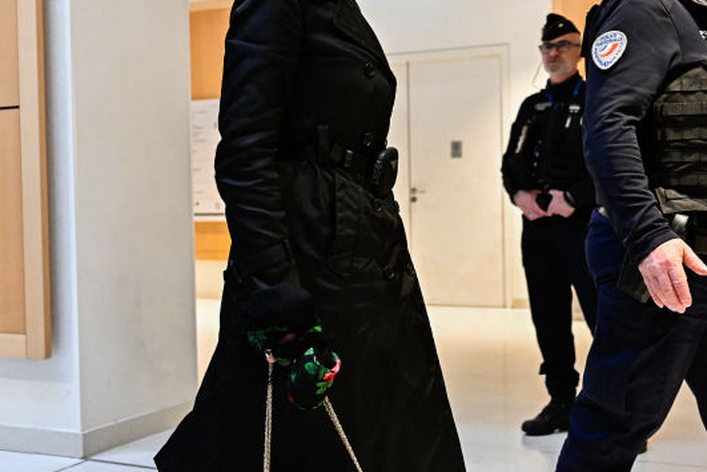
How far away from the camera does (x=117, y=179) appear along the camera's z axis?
407 centimetres

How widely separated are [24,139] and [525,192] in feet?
6.71

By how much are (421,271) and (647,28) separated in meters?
7.37

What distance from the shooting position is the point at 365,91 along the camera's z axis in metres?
1.67

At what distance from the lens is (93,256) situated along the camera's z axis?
3957mm

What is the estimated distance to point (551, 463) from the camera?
358 cm

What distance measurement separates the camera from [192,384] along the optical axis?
4.44 m

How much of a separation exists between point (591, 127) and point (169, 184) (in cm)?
264

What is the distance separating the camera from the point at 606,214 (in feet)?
6.71

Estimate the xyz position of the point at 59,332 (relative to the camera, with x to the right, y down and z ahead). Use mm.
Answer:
(-1146, 379, 3927)

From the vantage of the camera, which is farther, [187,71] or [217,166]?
[187,71]

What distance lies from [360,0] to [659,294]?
7706 mm

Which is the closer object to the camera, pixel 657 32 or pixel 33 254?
pixel 657 32

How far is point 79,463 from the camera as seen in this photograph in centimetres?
377

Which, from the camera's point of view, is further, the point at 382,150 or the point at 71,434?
the point at 71,434

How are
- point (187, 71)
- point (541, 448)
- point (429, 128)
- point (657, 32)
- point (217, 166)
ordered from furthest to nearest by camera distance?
point (429, 128)
point (187, 71)
point (541, 448)
point (657, 32)
point (217, 166)

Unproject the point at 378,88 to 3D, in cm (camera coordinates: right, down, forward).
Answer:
(4, -25, 170)

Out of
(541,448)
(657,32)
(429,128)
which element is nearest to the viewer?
(657,32)

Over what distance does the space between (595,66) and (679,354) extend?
24.6 inches

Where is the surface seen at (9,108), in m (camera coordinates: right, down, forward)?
(-1.33, -0.49, 3.95)

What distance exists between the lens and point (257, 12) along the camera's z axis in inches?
61.6

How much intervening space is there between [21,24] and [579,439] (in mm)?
2766

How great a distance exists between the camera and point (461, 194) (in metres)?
8.98
